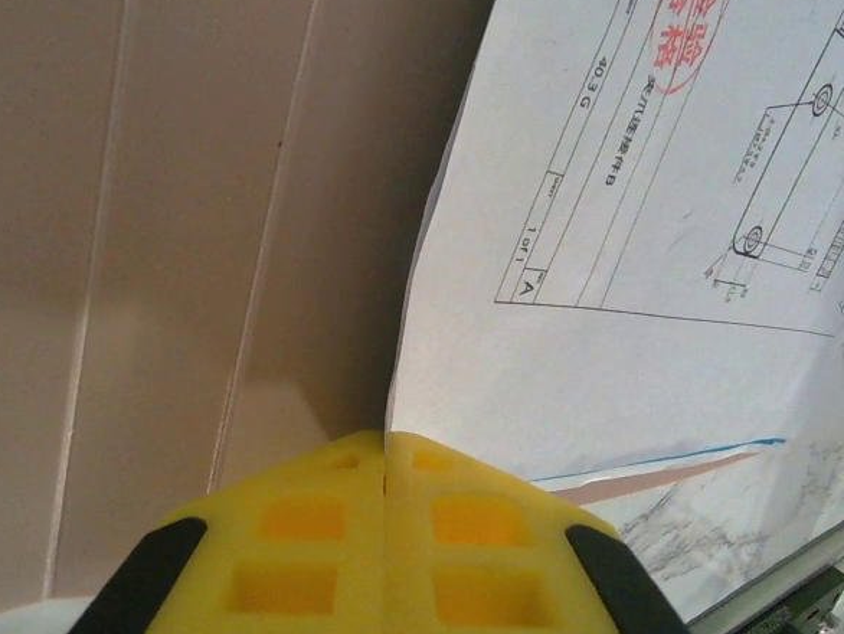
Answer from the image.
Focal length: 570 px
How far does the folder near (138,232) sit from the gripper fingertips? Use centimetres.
5.4

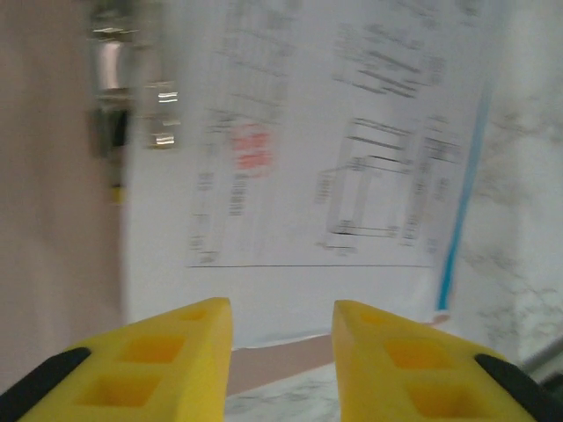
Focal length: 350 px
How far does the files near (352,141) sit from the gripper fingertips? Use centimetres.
12.1

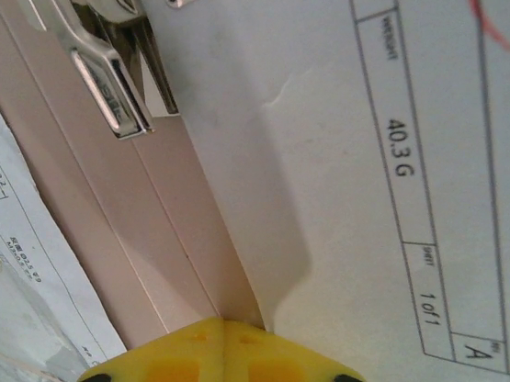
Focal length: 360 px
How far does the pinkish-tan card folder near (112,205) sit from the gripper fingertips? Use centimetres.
4.4

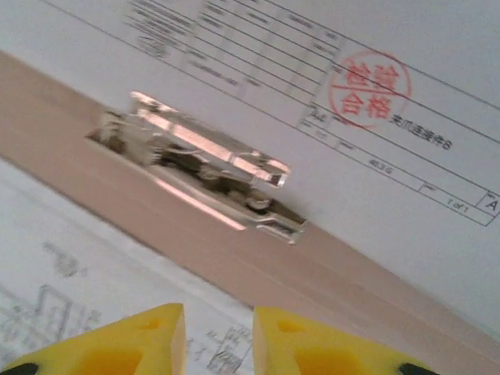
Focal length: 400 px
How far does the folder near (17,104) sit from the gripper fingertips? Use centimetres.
14.8

